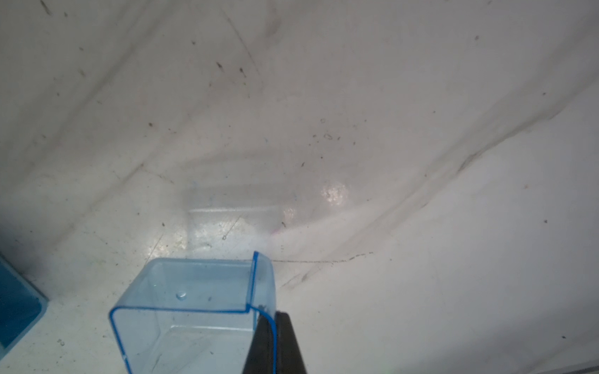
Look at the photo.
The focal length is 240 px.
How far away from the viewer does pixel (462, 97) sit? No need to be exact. ~12 cm.
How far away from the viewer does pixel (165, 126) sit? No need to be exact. ~10 cm.
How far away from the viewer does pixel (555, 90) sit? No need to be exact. ~12 cm.
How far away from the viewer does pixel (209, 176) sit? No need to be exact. ~11 cm.
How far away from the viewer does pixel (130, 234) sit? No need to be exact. ~12 cm.
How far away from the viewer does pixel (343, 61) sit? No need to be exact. ~10 cm.
